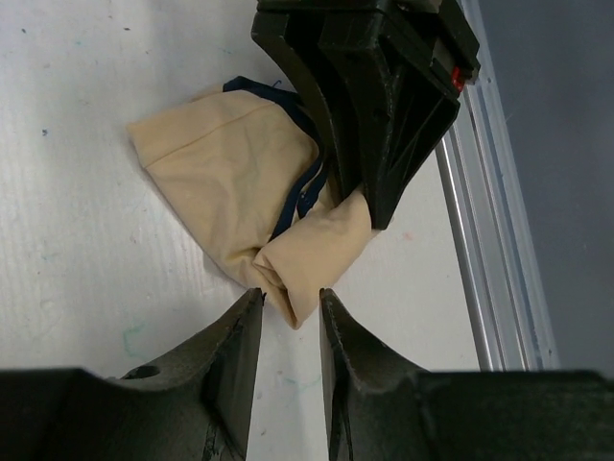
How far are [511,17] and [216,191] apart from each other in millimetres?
363

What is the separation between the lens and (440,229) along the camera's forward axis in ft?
0.910

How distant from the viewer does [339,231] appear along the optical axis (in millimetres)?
193

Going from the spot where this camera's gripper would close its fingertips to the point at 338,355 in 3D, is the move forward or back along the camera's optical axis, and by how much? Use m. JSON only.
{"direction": "back", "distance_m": 0.063}

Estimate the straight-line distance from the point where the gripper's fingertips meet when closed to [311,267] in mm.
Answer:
35

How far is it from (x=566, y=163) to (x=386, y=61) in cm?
33.8

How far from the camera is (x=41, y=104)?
159 millimetres

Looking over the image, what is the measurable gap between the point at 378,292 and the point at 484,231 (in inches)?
4.74

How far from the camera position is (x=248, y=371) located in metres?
0.110

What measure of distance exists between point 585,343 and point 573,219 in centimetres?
12.0

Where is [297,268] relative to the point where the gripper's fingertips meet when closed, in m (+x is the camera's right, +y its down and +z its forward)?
(0.001, -0.008, 0.031)

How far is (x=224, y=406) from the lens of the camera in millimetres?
77

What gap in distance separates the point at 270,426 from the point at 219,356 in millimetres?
128

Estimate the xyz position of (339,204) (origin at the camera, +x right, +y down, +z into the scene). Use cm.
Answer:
(1.5, -1.8, 22.4)

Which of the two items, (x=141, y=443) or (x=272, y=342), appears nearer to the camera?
(x=141, y=443)

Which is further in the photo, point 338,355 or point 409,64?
point 409,64

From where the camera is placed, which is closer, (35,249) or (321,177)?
(35,249)

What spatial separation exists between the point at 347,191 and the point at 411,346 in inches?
4.51

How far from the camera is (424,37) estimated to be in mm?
153

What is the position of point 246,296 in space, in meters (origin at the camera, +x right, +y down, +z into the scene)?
(-0.024, 0.023, 0.135)

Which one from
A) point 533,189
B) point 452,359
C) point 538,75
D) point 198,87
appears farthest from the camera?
point 538,75

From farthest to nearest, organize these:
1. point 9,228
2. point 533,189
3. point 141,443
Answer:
1. point 533,189
2. point 9,228
3. point 141,443

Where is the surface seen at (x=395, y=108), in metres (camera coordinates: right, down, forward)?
(0.038, -0.058, 0.173)

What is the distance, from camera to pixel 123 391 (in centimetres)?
4.0

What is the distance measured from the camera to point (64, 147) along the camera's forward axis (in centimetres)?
16.1

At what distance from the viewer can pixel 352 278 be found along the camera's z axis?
0.229 meters

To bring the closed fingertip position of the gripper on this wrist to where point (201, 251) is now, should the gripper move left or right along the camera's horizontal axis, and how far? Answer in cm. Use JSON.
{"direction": "left", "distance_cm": 4.7}
